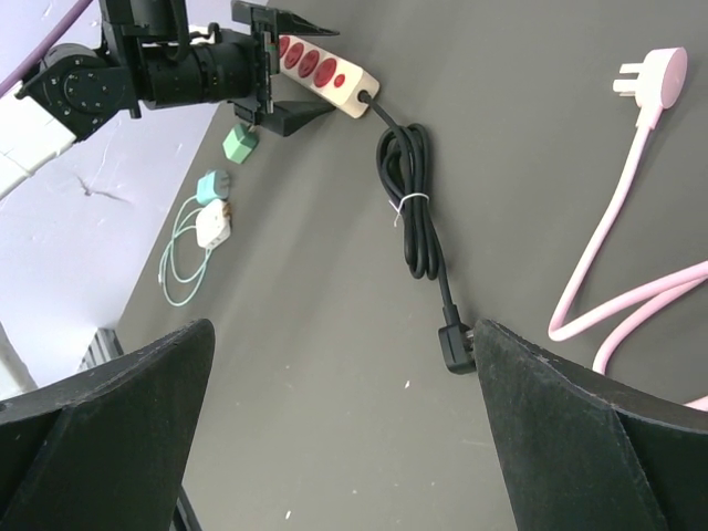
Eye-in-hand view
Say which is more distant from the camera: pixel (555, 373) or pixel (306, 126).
Of pixel (555, 373) and pixel (306, 126), the more remote from the camera is pixel (306, 126).

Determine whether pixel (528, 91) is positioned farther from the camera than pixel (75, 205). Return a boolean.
false

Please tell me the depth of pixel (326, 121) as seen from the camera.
The range from the camera to pixel (326, 121) is 54 cm.

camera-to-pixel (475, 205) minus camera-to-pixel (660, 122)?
From the camera, pixel (475, 205) is more distant than pixel (660, 122) by 8 cm.

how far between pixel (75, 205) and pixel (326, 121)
The actual distance between pixel (75, 205) and pixel (326, 121) is close to 50 cm.

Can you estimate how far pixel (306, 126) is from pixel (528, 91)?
In the real scene, pixel (528, 91) and pixel (306, 126) are separated by 29 cm, point to point.

